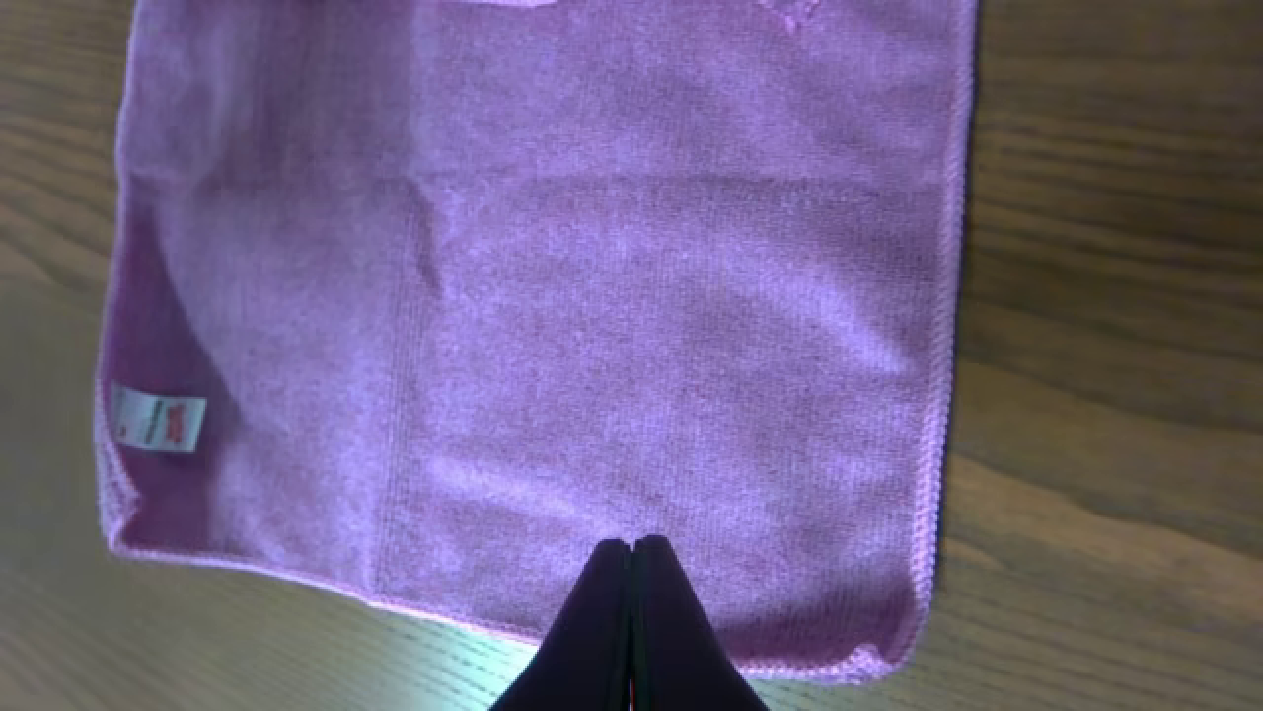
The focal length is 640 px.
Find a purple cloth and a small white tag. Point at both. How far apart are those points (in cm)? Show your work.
Purple cloth: at (537, 253), depth ≈ 20.3 cm
Small white tag: at (154, 423), depth ≈ 24.8 cm
Offset across the image ≈ 16.7 cm
Depth offset = 24.8 - 20.3 = 4.5 cm
Distance = √(offset across the image² + depth offset²) = √(16.7² + 4.5²) = 17.3 cm
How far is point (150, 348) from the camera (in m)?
0.251
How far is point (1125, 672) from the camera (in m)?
0.153
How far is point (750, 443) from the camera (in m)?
0.181
